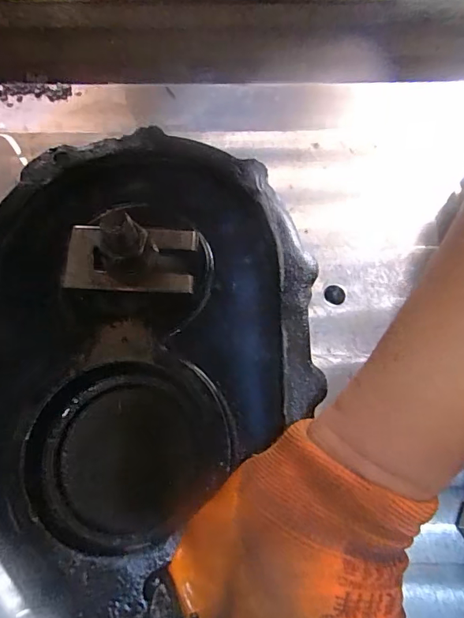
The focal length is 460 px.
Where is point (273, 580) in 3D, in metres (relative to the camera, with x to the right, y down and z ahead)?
(0.015, 0.100, 0.169)

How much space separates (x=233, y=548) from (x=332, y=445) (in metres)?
0.056

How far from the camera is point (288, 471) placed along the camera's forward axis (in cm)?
18.7

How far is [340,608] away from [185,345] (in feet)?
0.473

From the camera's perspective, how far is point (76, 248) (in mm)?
266

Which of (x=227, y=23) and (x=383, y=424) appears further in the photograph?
(x=227, y=23)

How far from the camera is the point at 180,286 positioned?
0.255 metres

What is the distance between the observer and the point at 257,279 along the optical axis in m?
0.270

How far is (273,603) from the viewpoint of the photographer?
0.543 ft

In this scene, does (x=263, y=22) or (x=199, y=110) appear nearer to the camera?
(x=199, y=110)

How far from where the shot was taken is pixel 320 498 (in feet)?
0.570

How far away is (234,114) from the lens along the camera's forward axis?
1.316 feet

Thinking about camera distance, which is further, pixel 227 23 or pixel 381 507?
pixel 227 23

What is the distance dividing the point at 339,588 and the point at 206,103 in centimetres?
37.4

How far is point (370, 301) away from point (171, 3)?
0.494m

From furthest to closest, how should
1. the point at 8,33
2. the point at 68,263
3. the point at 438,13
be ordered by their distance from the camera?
the point at 8,33 → the point at 438,13 → the point at 68,263

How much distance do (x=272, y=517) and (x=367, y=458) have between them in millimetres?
44

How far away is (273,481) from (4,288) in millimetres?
192

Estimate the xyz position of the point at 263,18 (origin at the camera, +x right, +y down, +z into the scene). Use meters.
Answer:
(0.040, -0.372, 0.583)

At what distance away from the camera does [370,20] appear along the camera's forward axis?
1.917 ft

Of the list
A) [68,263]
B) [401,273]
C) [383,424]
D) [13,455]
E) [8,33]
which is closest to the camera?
[383,424]

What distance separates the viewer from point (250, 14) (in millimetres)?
578

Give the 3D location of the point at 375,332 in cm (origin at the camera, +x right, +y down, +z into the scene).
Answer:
(9.4, 1.5, 29.9)
